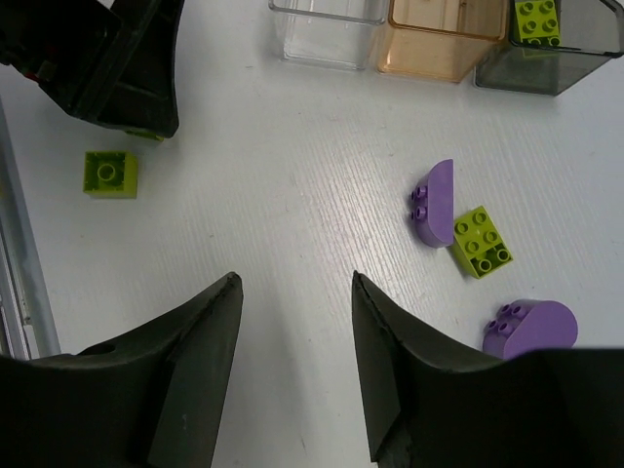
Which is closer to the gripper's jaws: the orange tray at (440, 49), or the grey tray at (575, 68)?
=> the orange tray
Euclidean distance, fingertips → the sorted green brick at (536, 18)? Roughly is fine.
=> 12 in
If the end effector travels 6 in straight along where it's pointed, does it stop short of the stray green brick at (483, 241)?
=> no
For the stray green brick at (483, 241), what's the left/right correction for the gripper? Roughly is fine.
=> 5 in right
